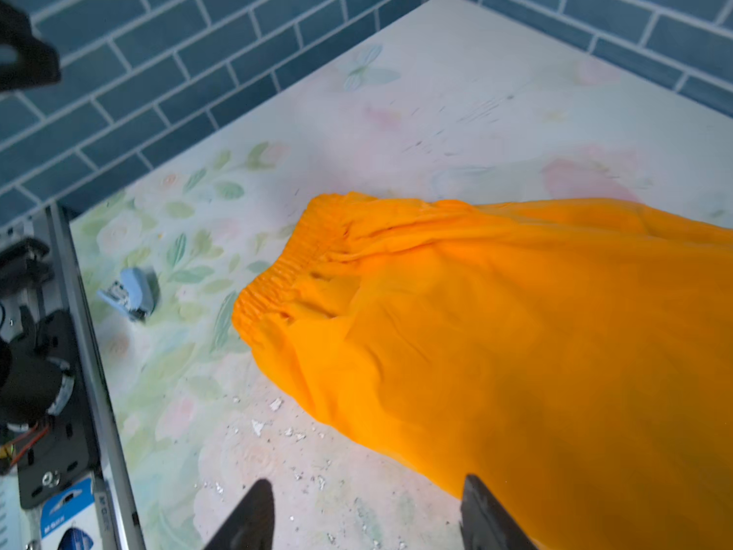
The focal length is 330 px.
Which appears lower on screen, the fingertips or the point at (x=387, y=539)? the point at (x=387, y=539)
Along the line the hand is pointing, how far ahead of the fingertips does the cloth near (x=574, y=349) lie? 15.1 cm
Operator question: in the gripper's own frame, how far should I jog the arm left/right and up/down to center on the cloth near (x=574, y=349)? right: 16.9 cm / down: 6.0 cm
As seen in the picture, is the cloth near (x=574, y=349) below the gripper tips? no
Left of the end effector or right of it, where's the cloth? right
